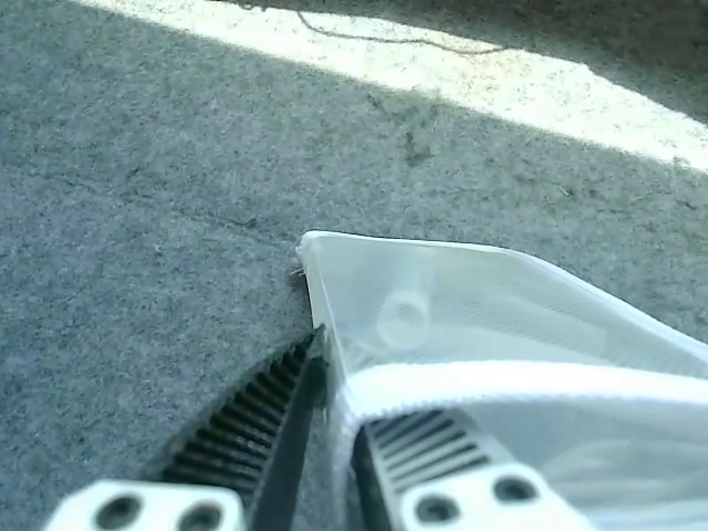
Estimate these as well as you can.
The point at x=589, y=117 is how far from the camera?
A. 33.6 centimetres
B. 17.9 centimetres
A.
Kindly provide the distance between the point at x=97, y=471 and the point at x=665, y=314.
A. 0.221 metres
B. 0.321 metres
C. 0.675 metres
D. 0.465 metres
B.
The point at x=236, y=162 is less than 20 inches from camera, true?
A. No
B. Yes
B.
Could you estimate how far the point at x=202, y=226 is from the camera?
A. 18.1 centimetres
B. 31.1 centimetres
B.
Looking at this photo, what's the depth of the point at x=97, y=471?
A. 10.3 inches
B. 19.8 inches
A.
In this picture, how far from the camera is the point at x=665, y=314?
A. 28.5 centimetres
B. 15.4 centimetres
A.
